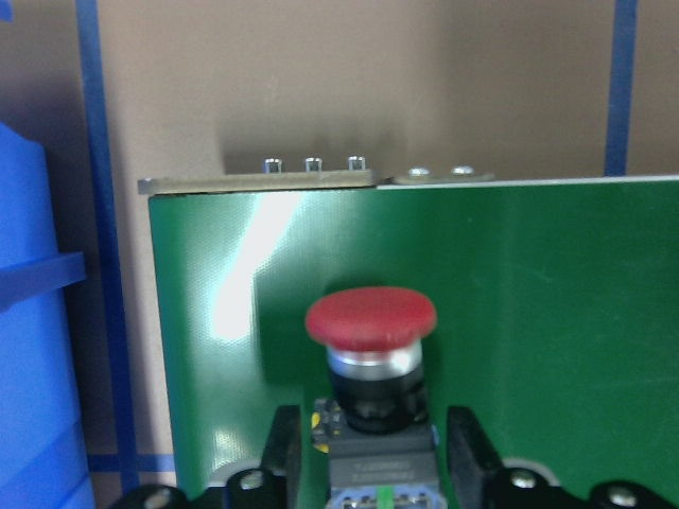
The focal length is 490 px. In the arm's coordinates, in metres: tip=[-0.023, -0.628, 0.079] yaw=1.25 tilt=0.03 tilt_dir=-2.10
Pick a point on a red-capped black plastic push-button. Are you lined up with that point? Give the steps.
Red-capped black plastic push-button: pixel (371, 319)
Where the gripper would land: (380, 432)
Error right in the picture ≈ -0.002 m
Error up in the picture ≈ 0.042 m
Picture right, in the arm's axes = (cos(yaw), sin(yaw)) = (cos(1.25), sin(1.25)) = (0.315, 0.949)
Picture up, in the arm's axes = (-sin(yaw), cos(yaw)) = (-0.949, 0.315)
Move = error right * picture right + error up * picture up = -0.002 * (0.315, 0.949) + 0.042 * (-0.949, 0.315) = (-0.040, 0.011) m
Target = tip + move = (-0.023, -0.628) + (-0.040, 0.011) = (-0.063, -0.617) m
Distance to move = sqrt((-0.040)^2 + 0.011^2) = 0.041 m
Lined up (within 0.02 m)? 0.041 >= 0.02, so no
